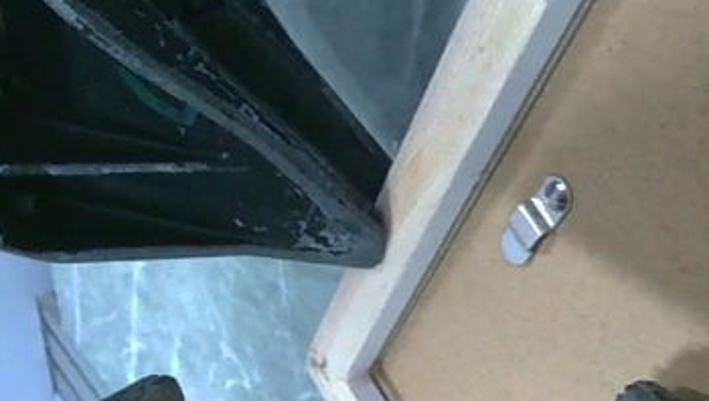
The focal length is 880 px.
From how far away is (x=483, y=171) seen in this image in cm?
16.9

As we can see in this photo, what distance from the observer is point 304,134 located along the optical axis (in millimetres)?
187

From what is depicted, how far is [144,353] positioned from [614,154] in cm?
33.8

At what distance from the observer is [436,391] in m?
0.205

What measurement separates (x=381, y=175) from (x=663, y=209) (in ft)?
0.234

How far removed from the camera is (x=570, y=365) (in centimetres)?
16.4

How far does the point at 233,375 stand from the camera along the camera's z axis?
0.345m

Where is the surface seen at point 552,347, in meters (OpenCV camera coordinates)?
(0.039, 0.029, 0.167)

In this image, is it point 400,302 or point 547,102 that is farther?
point 400,302

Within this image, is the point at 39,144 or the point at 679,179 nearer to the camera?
the point at 679,179

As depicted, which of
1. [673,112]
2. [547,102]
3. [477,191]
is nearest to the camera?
[673,112]

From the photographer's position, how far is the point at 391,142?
21.7 cm

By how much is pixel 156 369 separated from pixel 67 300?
144 mm

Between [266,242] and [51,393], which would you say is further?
[51,393]

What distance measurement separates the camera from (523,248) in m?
0.167

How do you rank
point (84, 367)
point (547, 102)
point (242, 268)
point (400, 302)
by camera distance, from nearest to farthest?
point (547, 102) < point (400, 302) < point (242, 268) < point (84, 367)

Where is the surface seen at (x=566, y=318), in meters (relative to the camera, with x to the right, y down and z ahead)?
(0.040, 0.022, 0.162)

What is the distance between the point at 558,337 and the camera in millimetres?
165

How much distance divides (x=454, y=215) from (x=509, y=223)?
14 mm

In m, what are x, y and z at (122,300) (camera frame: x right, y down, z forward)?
(-0.114, 0.051, 0.445)

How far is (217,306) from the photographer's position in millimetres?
341

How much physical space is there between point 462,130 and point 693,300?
5.1cm
